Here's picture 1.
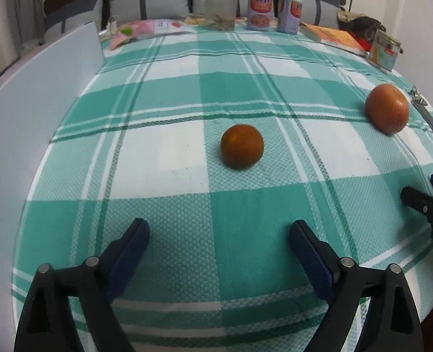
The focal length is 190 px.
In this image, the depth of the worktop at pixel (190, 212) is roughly 123 millimeters.
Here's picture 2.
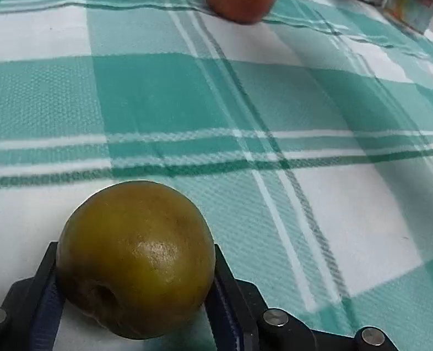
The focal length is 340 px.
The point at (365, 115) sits 252 millimeters from the camera.
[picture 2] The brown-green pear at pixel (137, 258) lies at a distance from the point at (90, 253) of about 13 millimeters.
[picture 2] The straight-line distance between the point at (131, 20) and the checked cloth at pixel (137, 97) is 97 millimeters.
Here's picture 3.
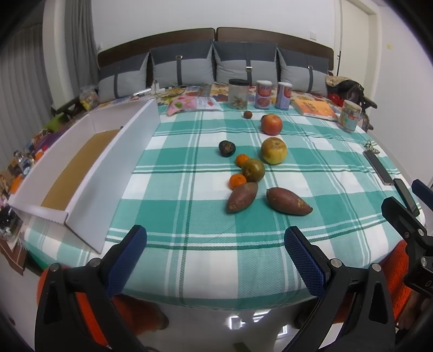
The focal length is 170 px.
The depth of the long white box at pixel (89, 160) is 415 millimeters.
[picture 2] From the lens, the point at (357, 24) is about 408 millimeters away.
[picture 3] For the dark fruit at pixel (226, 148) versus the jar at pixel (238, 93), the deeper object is the jar.
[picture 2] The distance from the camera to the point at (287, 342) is 71 millimeters.
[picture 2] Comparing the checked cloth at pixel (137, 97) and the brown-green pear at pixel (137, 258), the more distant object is the checked cloth.
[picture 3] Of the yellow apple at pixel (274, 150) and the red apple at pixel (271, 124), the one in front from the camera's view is the yellow apple.
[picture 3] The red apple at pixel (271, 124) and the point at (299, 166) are 156 millimeters apart.
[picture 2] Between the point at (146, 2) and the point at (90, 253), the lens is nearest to the point at (90, 253).
